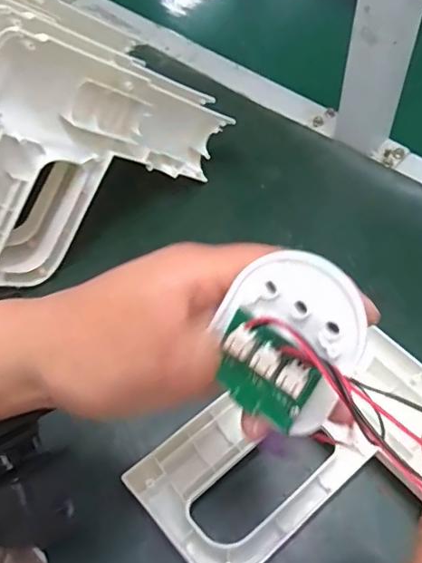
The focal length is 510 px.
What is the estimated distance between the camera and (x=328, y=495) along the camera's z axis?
31.6cm

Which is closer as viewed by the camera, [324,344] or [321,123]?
[324,344]

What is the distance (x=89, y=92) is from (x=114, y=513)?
0.282m

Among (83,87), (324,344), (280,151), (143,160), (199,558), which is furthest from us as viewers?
(280,151)

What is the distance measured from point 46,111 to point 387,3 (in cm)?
26.5

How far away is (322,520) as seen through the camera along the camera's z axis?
320mm

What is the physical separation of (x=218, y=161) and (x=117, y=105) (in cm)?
11.2

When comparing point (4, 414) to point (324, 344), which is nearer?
point (324, 344)

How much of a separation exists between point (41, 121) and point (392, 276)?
1.019ft

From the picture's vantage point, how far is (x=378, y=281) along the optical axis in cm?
44.5

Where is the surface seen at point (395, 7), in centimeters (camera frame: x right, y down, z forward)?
(13.7, -20.4, 35.7)

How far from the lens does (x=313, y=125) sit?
20.13 inches

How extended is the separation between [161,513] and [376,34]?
37.0cm

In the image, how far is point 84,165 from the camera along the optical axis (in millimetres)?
392

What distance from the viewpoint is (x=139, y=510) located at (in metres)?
0.317

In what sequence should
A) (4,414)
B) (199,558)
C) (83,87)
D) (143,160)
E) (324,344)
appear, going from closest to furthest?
1. (324,344)
2. (4,414)
3. (199,558)
4. (83,87)
5. (143,160)

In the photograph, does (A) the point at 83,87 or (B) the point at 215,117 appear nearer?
(A) the point at 83,87

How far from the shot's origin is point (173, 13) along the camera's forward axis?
0.852 m

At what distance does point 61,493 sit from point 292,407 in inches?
4.32

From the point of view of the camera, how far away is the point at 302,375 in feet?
0.536

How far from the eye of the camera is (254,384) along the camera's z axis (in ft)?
0.576

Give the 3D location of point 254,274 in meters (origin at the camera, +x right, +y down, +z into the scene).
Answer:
(0.015, -0.003, 0.173)

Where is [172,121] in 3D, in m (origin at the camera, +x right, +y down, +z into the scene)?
(-0.033, -0.139, 0.436)
